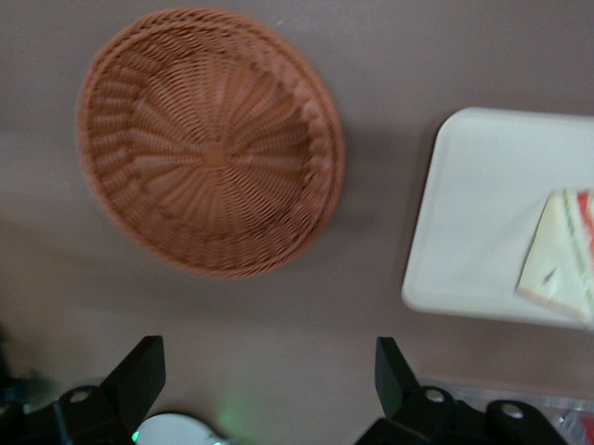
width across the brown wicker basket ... 286 millimetres
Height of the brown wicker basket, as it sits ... 55 millimetres
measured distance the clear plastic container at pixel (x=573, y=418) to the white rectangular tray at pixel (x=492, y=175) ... 444 millimetres
